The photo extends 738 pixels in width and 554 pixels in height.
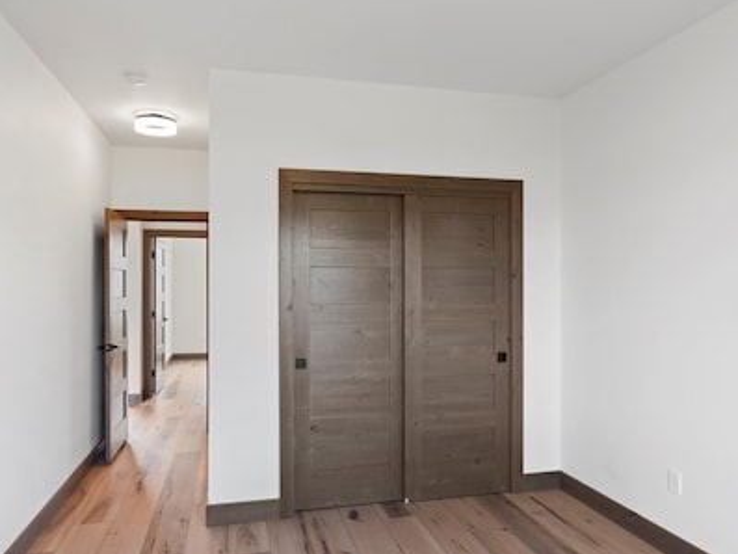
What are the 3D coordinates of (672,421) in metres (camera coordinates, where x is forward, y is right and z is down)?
(2.87, 1.58, 0.76)

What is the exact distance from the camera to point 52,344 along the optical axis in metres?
3.40

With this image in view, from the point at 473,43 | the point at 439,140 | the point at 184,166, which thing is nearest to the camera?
the point at 473,43

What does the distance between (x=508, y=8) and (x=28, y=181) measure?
2.62 meters

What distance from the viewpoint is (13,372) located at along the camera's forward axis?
2.78 m

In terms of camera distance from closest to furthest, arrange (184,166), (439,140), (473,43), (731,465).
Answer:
(731,465), (473,43), (439,140), (184,166)

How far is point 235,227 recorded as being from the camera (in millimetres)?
3307

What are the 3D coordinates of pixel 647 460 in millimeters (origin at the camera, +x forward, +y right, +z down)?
(3025, 1543, 1016)

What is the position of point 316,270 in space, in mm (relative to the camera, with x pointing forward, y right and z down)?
(3479, -327, -37)

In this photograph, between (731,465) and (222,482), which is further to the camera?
(222,482)

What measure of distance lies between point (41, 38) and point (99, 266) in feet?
6.96

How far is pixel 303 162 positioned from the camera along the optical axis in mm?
3433

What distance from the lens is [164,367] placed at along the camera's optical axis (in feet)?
29.4

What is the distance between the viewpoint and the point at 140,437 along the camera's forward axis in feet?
16.8

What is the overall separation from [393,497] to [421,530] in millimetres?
449

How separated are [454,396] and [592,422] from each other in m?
0.88

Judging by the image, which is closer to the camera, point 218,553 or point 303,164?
point 218,553

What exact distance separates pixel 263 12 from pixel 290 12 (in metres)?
0.13

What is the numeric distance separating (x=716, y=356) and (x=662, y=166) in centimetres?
103

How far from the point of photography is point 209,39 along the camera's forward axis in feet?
9.65

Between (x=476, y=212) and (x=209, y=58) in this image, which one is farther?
(x=476, y=212)

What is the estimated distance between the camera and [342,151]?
3.51m

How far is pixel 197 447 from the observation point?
4818 millimetres
